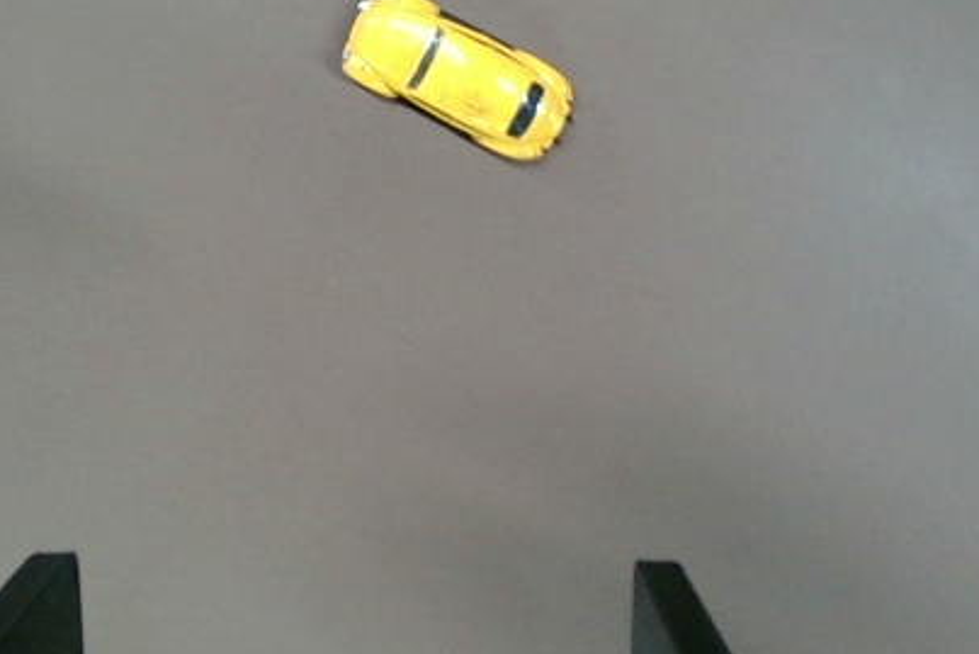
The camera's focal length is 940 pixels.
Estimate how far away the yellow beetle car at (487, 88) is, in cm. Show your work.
True span: about 10.4 cm
Endpoints: (356, 22), (565, 127)
Span in the image = sqrt((565 - 356)^2 + (127 - 22)^2) = 234 px
Depth = focal length * true span / span in the image = 940 * 10.4 / 234 = 41.8 cm
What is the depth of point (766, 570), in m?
0.475
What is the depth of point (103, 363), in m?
0.475
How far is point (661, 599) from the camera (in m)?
0.132
